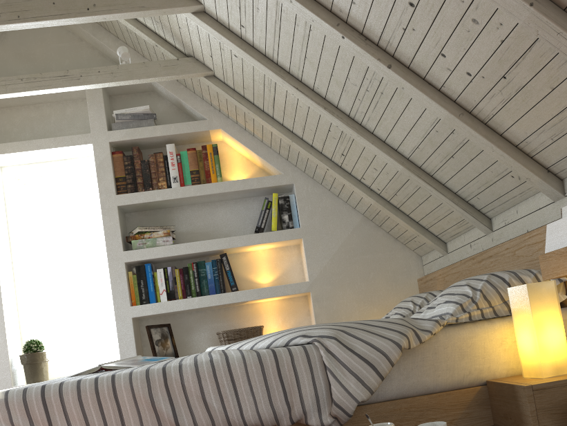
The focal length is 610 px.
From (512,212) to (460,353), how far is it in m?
0.85

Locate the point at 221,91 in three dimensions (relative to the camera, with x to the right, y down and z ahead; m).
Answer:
(-0.32, -0.62, 3.27)

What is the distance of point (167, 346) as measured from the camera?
344cm

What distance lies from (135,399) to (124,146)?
2434 mm

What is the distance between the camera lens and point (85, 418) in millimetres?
1559

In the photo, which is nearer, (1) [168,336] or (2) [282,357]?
(2) [282,357]

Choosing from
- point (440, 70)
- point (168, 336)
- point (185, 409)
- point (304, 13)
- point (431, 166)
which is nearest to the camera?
point (185, 409)

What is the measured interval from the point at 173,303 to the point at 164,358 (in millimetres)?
1462

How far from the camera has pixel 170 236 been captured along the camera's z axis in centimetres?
360

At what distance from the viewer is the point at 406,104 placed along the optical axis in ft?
7.29

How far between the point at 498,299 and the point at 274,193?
2024 mm

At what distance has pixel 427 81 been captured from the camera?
6.61 feet

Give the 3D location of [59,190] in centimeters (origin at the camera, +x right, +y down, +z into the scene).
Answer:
(-142, -13, 396)

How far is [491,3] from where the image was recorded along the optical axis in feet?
4.87

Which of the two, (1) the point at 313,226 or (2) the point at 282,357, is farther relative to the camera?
(1) the point at 313,226

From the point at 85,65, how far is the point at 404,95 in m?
2.49

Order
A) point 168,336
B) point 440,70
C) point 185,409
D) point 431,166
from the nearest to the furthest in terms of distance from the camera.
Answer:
point 185,409 < point 440,70 < point 431,166 < point 168,336

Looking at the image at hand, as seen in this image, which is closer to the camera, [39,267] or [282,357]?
[282,357]

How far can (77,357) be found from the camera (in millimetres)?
3738

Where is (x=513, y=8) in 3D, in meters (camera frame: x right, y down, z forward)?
(0.53, -0.46, 1.45)

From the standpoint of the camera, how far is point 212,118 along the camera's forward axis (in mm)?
3732

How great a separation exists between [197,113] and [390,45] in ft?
6.47

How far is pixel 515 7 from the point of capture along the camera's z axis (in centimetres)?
144
